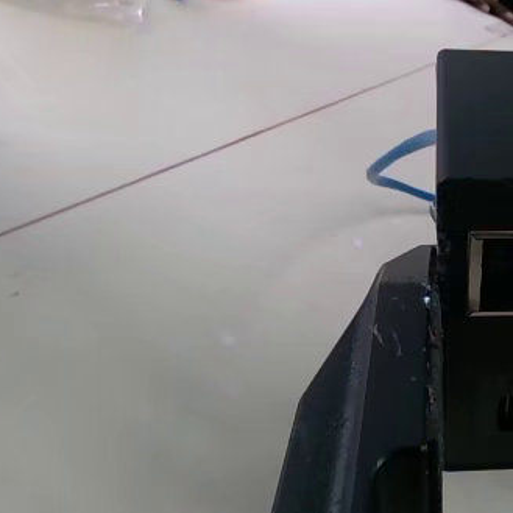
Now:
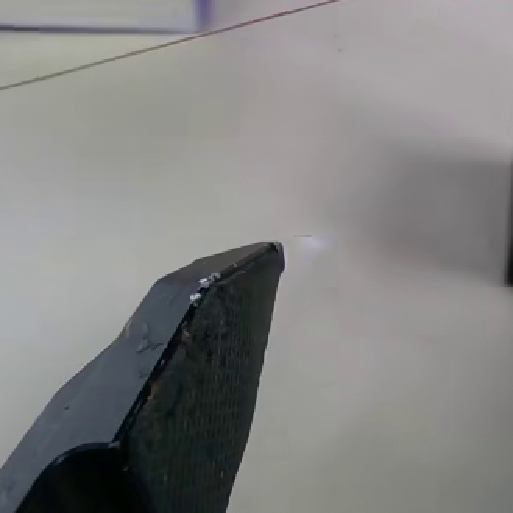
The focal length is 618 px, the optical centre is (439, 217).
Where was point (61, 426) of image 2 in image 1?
on the gripper
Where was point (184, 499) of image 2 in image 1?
on the gripper
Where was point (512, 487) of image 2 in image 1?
out of view
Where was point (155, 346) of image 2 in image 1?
on the gripper
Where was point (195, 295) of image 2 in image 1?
on the gripper
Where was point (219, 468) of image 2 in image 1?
on the gripper
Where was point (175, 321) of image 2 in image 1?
on the gripper
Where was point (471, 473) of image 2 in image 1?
out of view
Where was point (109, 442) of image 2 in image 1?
on the gripper
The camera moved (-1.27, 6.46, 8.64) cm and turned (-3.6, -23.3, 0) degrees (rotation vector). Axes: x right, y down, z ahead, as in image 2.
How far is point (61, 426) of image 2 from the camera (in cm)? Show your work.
Same point in image 1: it moves with the camera, so can't triangulate
Depth by eye ≈ 5.9 cm
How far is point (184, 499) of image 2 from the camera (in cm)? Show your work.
Same point in image 1: it moves with the camera, so can't triangulate
Depth by eye ≈ 6.5 cm
